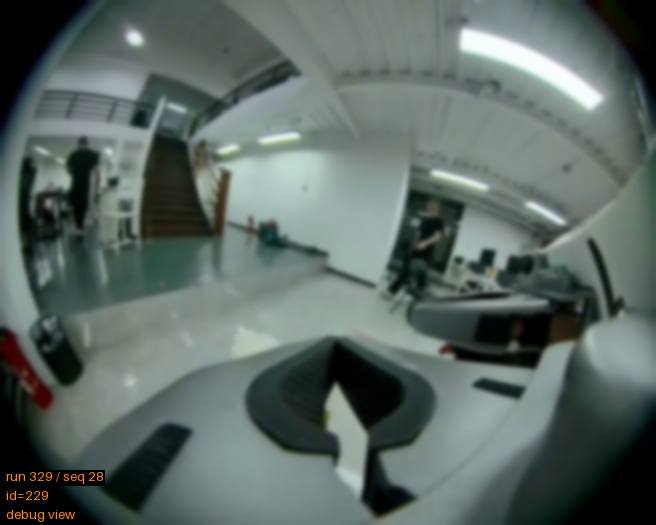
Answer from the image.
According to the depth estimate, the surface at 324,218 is 2.99 metres from the camera.
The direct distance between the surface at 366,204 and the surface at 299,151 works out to 2.02 metres.
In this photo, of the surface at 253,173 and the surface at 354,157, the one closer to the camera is the surface at 354,157.
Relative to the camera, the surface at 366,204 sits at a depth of 2.62 metres.
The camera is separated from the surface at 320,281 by 2.47 metres.
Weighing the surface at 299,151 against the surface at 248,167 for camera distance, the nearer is the surface at 299,151.
